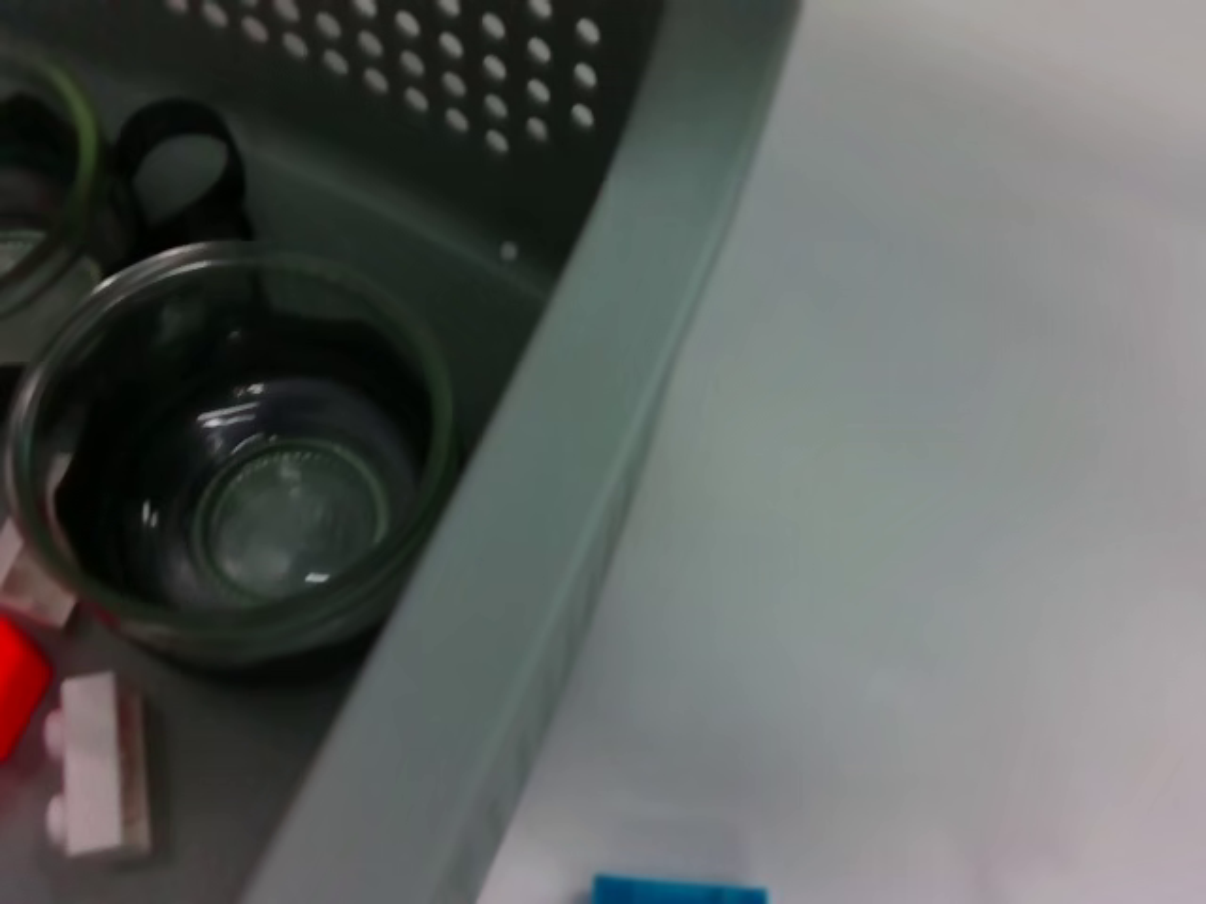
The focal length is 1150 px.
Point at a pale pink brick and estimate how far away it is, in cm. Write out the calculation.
Position in the image: (97, 765)
Opposite edges: (98, 673), (98, 857)
Span in the image = 857 - 673 = 184 px
Physical span ≈ 3.2 cm
Depth = focal length × physical span / span in the image = 1150 × 3.2 / 184 = 20.0 cm
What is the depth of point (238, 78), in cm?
26.2
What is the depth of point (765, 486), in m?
0.251
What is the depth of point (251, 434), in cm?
23.9
